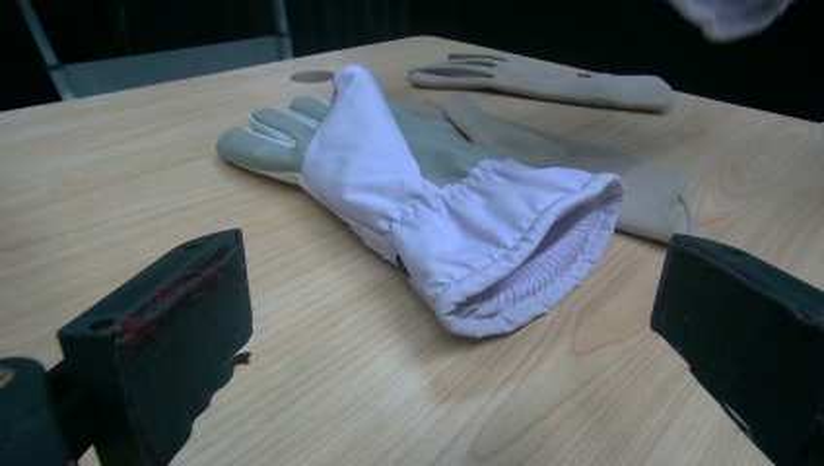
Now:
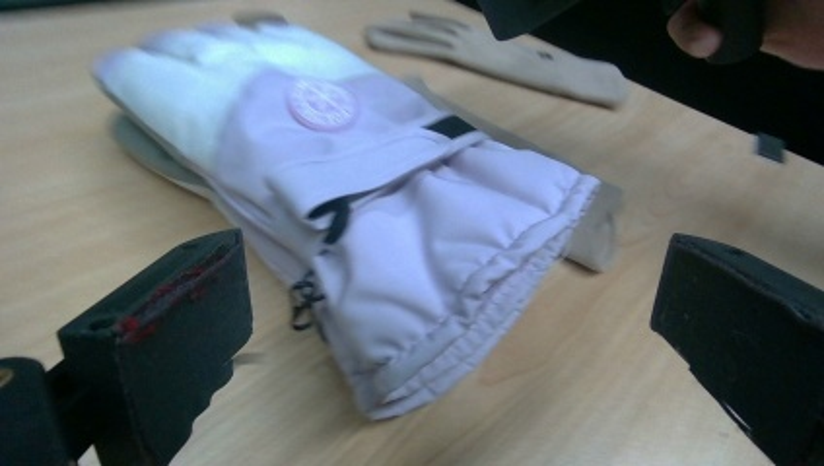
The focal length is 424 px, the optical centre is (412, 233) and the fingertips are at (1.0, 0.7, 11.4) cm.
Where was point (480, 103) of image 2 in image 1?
[528, 120]
